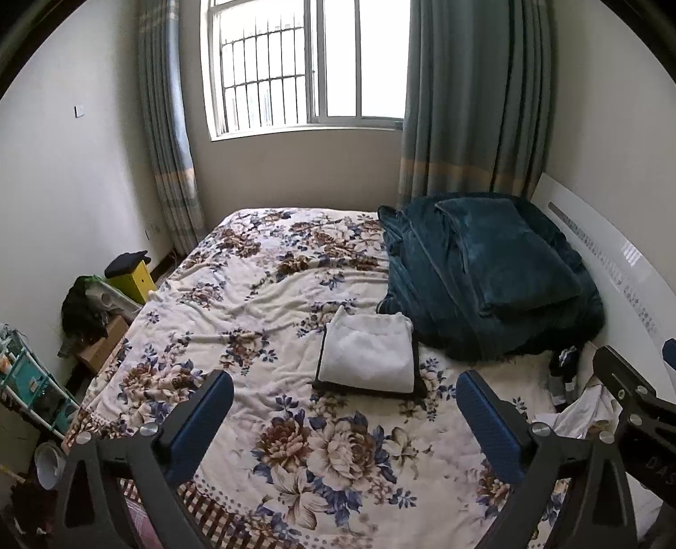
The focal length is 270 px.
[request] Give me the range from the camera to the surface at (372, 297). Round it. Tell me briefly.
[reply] The surface at (372, 297) sits about 3 feet away.
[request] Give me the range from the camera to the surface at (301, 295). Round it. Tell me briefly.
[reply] The surface at (301, 295) sits about 3 feet away.
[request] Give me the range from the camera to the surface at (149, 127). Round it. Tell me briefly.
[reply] The surface at (149, 127) sits about 5 feet away.
